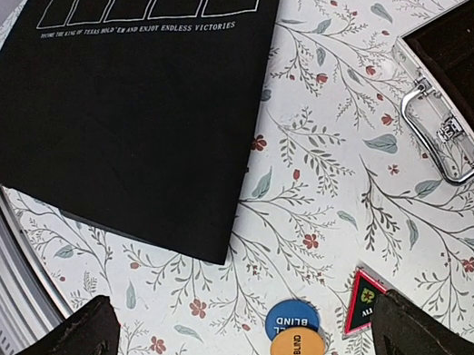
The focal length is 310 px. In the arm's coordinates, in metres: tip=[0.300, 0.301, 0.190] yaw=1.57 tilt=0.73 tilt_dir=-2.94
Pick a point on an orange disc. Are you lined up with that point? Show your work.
Orange disc: pixel (297, 349)
Where the gripper would land if lowered vertically: (281, 266)
Error right in the picture ≈ 0.013 m
Error up in the picture ≈ -0.077 m
Picture right, in the arm's axes = (cos(yaw), sin(yaw)) = (cos(1.57), sin(1.57)) = (0.001, 1.000)
Picture up, in the arm's axes = (-sin(yaw), cos(yaw)) = (-1.000, 0.001)
Move = error right × picture right + error up × picture up = 0.013 × (0.001, 1.000) + (-0.077) × (-1.000, 0.001) = (0.077, 0.013) m
New position = tip + move = (0.300, 0.301) + (0.077, 0.013) = (0.377, 0.314) m
Length of the move = √(0.077² + 0.013²) = 0.078 m
Lined up (within 0.02 m)? 0.078 ≥ 0.02, so no
